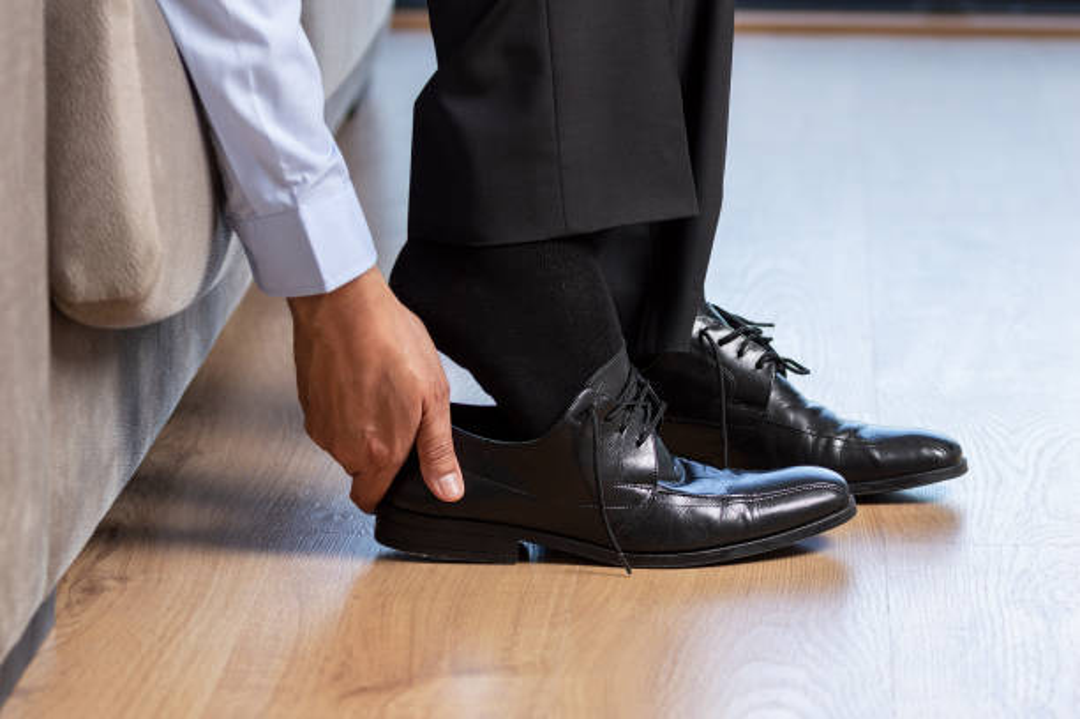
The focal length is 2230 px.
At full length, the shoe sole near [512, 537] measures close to 0.31 m.
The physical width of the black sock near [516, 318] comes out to 0.11 m.
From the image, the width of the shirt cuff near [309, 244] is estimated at 0.06 m.
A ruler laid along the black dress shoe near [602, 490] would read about 0.30 m.
